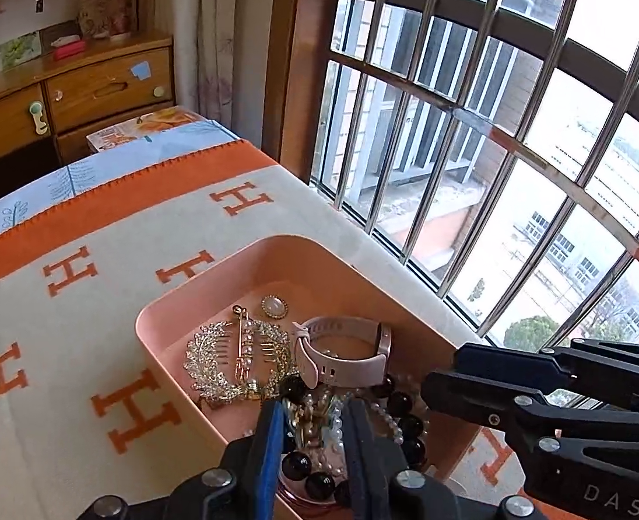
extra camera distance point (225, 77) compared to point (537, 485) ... 79.1 centimetres
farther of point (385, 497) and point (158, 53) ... point (158, 53)
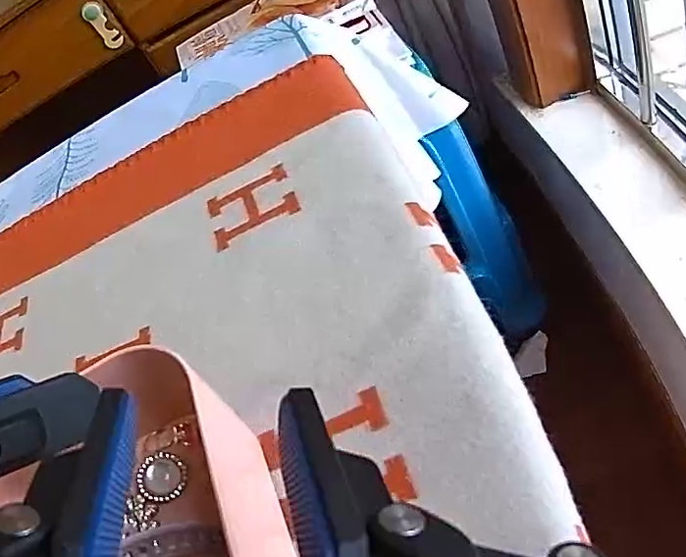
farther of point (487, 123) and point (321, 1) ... point (487, 123)
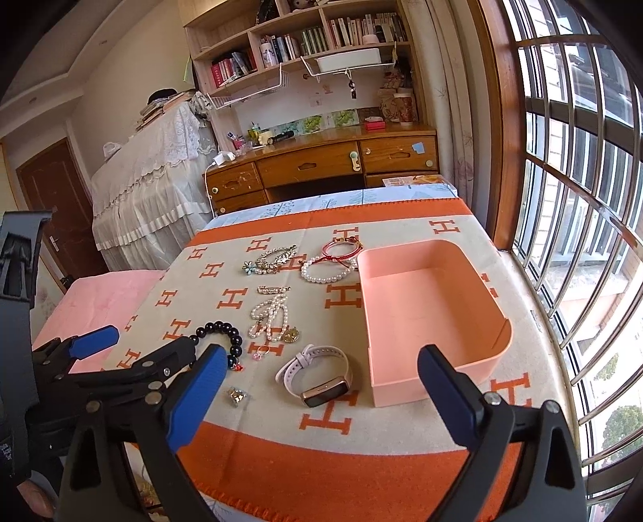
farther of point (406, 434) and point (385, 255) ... point (385, 255)
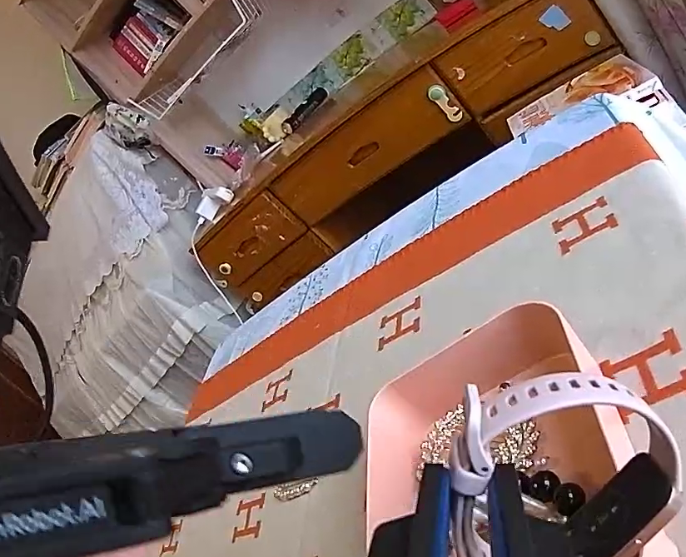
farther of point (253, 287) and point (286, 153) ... point (253, 287)
